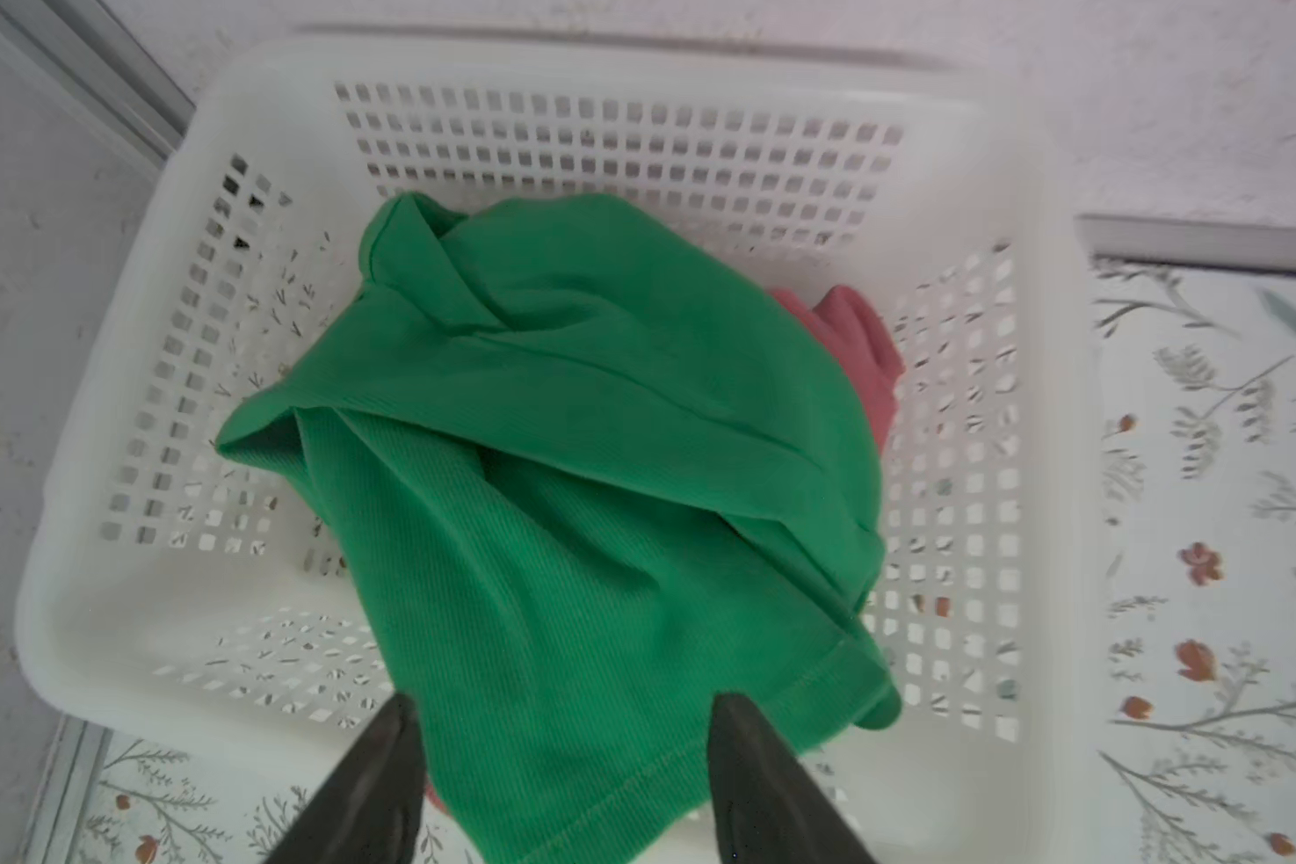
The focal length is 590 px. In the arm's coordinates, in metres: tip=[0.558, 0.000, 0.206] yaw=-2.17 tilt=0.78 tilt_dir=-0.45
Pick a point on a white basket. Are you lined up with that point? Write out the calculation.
White basket: at (83, 564)
Where the gripper would land if it went straight down: (608, 672)
Error right in the image ~ -0.197 m
Error up in the image ~ 0.030 m
Image right, in the arm's axes = (cos(yaw), sin(yaw)) = (cos(-2.17), sin(-2.17)) = (-0.564, -0.826)
Image up, in the arm's axes = (-sin(yaw), cos(yaw)) = (0.826, -0.564)
Move = error right * image right + error up * image up = -0.197 * (-0.564, -0.826) + 0.030 * (0.826, -0.564) = (0.136, 0.146) m
New position = tip + move = (0.558, 0.000) + (0.136, 0.146) = (0.694, 0.146) m
Length of the move = sqrt(0.136**2 + 0.146**2) = 0.200 m
Lined up (within 0.02 m)? 0.200 >= 0.02, so no
